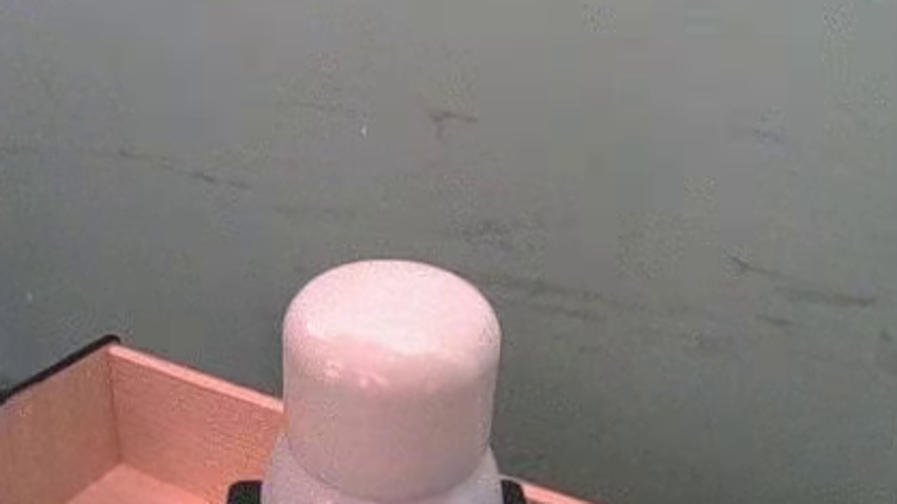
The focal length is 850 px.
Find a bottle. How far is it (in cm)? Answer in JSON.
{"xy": [380, 496], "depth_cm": 12.6}
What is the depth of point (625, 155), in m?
0.27
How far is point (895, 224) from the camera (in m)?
0.24
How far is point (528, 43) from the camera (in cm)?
27.9
